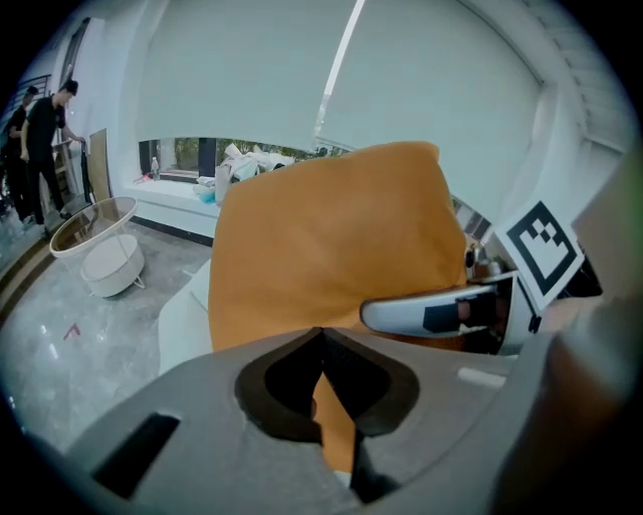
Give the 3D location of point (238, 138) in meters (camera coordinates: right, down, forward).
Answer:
(-0.550, -0.756, 0.763)

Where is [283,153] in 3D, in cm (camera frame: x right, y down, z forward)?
(-34.6, -88.7, 115.9)

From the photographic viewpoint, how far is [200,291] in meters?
0.442

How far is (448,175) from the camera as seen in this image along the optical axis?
0.821 meters

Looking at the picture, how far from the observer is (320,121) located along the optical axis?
719 millimetres

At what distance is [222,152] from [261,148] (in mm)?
327

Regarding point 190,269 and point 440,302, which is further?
point 190,269

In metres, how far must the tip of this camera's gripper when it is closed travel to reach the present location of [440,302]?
0.083

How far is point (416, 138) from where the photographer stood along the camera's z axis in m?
0.723

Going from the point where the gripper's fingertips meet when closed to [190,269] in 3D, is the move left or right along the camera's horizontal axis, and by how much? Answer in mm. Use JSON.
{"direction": "left", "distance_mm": 916}

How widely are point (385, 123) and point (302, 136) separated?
0.504 metres

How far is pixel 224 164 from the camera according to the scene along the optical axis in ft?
2.418

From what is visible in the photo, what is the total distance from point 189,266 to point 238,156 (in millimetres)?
802

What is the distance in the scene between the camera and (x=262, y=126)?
2.396ft

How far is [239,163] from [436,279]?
98.0 cm

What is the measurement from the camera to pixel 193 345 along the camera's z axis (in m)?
0.334

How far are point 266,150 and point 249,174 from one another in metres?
0.597

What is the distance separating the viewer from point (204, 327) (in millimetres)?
390

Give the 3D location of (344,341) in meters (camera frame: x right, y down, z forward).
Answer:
(0.012, 0.052, 0.083)

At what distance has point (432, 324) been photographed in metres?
0.098

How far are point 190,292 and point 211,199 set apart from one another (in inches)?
26.84
